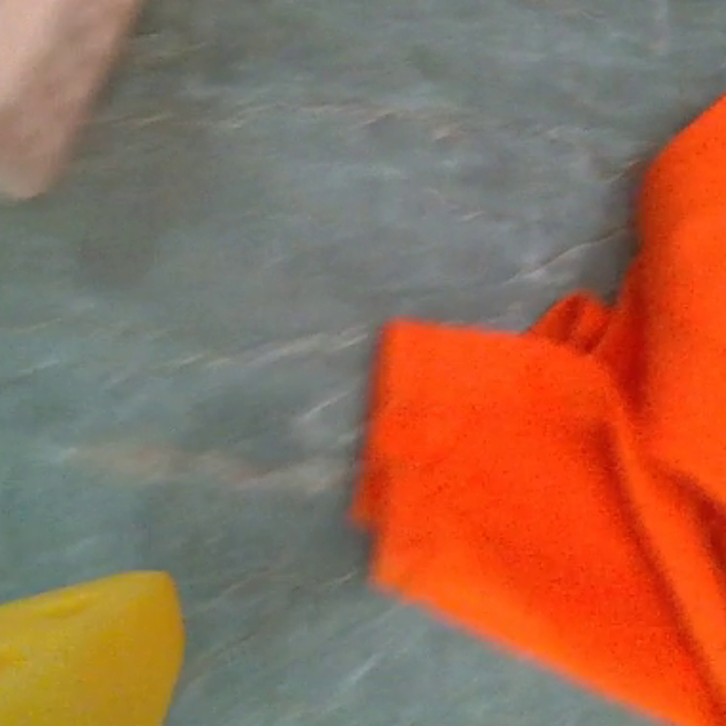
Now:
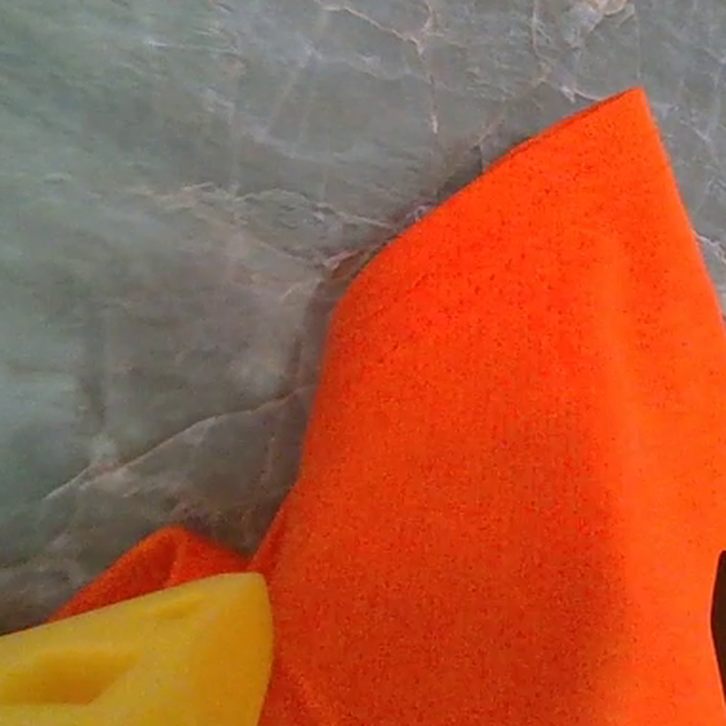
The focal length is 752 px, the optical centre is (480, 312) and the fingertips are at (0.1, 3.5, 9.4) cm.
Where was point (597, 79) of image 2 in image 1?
out of view
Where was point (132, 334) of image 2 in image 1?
[539, 201]
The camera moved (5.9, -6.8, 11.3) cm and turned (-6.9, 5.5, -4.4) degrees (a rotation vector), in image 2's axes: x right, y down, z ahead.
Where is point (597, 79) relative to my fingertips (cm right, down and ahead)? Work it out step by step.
In image 1: out of view, so can't triangulate
Estimated depth: about 16.0 cm
Right of the camera = (x - centre x) * depth / focal length = (597 - 480) * 16.0 / 752 = 2.5 cm
Down from the camera = (y - centre y) * depth / focal length = (79 - 312) * 16.0 / 752 = -5.0 cm
From the fingertips = (right, down, depth) - fingertips = (2.5, -5.0, 16.0) - (0.1, 3.5, 9.4) = (2.4, -8.5, 6.6) cm
Is that point where the fingertips would close? no
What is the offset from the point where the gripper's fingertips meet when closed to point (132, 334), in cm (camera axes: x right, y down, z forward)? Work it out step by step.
In image 1: (539, 201)
Lens distortion: small
With the camera's turn undone = (539, 201) rotated by (6.9, -5.5, 4.4) degrees = (479, 109)
Disparity in x = 479 - 132 = 347 px
Pixels from centre = 479 - 480 = -1 px
Depth = (focal length * move right - pixels from centre * move ahead) / disparity = (752 * 5.9 - (-1) * 11.3) / 347 = (4436.8 - (-11.3)) / 347 = 4448.1 / 347 = 12.8 cm
Right of the camera = (x - centre x) * depth / focal length = (132 - 480) * 12.8 / 752 = -5.9 cm
Down from the camera = (y - centre y) * depth / focal length = (334 - 312) * 12.8 / 752 = 0.4 cm
From the fingertips = (right, down, depth) - fingertips = (-5.9, 0.4, 12.8) - (0.1, 3.5, 9.4) = (-6.0, -3.1, 3.4) cm
Is that point where the fingertips would close? no
